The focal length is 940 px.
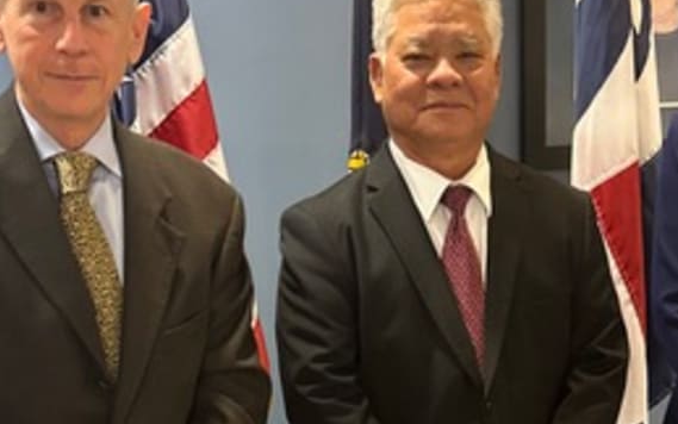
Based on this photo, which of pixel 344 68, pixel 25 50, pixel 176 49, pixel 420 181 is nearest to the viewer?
pixel 25 50

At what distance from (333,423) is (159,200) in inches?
16.0

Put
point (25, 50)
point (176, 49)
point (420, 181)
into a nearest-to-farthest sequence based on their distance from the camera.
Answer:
point (25, 50) → point (420, 181) → point (176, 49)

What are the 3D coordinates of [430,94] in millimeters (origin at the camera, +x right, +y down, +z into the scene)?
(135, -172, 1371)

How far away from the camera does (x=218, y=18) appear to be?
2.13m

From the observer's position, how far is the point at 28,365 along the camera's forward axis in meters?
1.24

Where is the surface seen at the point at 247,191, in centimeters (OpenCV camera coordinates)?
(-21, -5, 222)

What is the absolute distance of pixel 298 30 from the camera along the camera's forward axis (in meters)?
2.15

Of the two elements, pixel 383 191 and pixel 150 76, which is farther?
pixel 150 76

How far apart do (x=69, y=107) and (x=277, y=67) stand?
0.97 meters

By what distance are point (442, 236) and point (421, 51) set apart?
28cm

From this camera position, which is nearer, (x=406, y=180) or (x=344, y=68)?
(x=406, y=180)

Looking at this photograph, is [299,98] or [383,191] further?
[299,98]

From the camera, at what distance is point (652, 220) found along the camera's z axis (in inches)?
70.9

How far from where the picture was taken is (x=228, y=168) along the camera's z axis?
7.24 feet

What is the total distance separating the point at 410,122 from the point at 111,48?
0.44 meters

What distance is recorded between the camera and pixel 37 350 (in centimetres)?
124

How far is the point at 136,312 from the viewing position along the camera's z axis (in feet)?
4.15

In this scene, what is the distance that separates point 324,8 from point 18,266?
113 cm

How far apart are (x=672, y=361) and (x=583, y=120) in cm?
48

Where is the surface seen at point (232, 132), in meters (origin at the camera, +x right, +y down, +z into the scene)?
(-0.24, -0.18, 2.19)

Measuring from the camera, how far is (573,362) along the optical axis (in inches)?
58.6

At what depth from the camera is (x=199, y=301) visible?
4.33 feet
